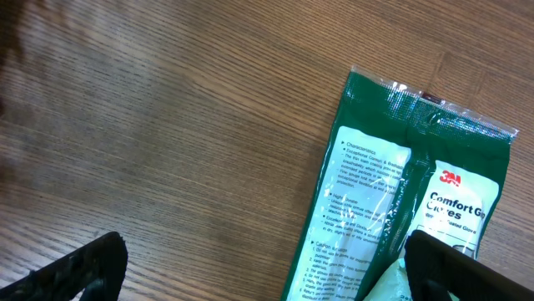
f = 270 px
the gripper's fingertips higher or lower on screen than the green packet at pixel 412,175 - lower
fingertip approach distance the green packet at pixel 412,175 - 8.7 cm
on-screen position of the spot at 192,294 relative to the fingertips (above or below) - below
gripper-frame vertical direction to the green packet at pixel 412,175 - down
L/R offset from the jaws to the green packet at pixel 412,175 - 9.9 cm right
